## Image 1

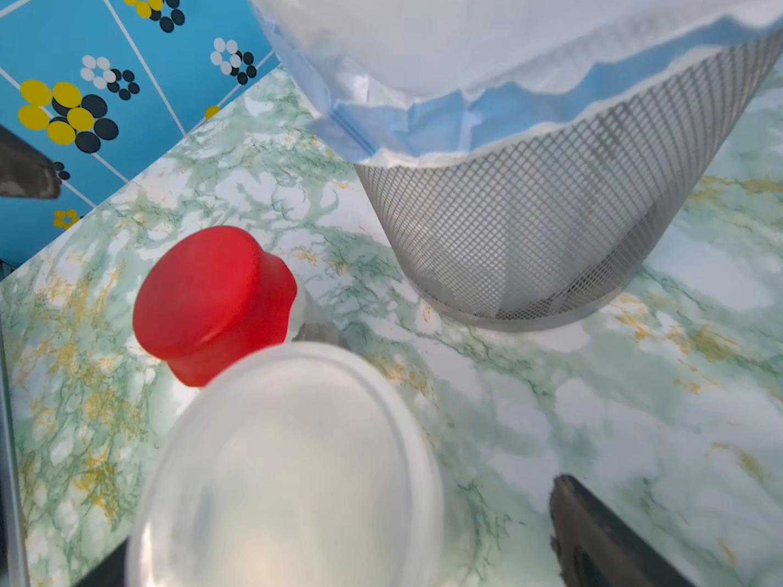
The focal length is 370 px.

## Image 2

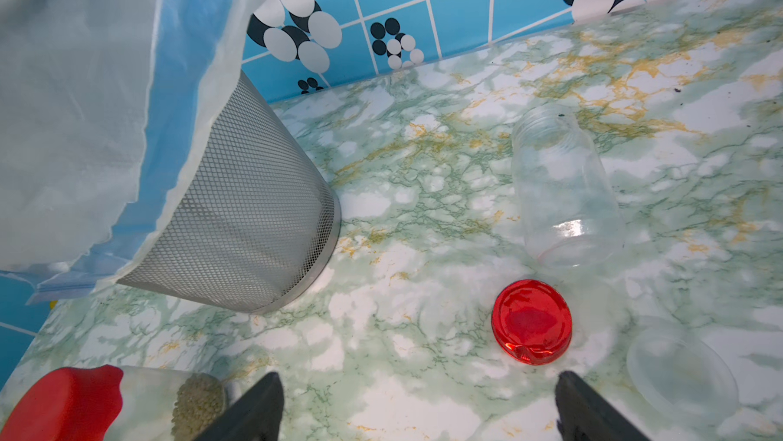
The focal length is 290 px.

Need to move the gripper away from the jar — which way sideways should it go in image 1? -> right
